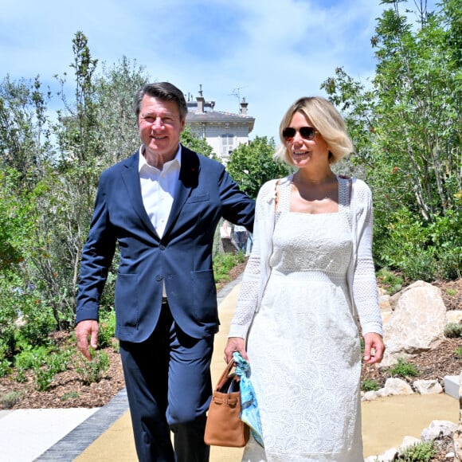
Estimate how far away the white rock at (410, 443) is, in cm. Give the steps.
Endpoints: (399, 449), (420, 439)
True span ≈ 14.3 cm
Apparent span = √((420 - 399)² + (449 - 439)²) = 23 px
Focal length ≈ 620 px
Depth = focal length × true span / apparent span = 620 × 14.3 / 23 = 385.5 cm
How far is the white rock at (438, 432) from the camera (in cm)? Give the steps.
Endpoints: (420, 435), (456, 424)
True span ≈ 23.8 cm
Apparent span = √((456 - 420)² + (435 - 424)²) = 38 px
Depth = focal length × true span / apparent span = 620 × 23.8 / 38 = 388.3 cm
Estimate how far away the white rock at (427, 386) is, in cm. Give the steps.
Endpoints: (412, 387), (442, 387)
True span ≈ 25.9 cm
Apparent span = 442 - 412 = 30 px
Depth = focal length × true span / apparent span = 620 × 25.9 / 30 = 535.3 cm
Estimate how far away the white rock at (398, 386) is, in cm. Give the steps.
Endpoints: (377, 392), (412, 389)
True span ≈ 31.1 cm
Apparent span = √((412 - 377)² + (392 - 389)²) = 35 px
Depth = focal length × true span / apparent span = 620 × 31.1 / 35 = 550.9 cm
